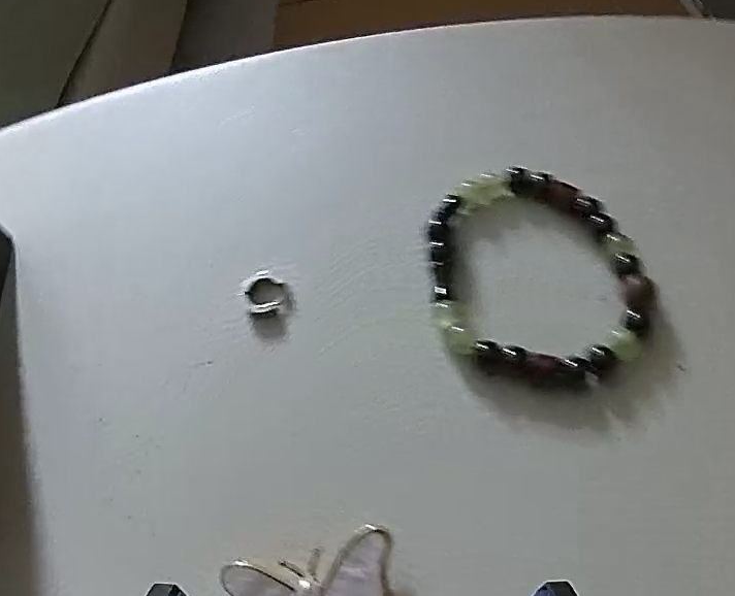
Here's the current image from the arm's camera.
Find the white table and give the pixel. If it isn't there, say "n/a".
(657, 550)

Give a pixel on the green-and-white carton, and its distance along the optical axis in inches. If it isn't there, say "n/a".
n/a

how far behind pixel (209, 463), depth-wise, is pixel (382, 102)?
About 2.1 inches

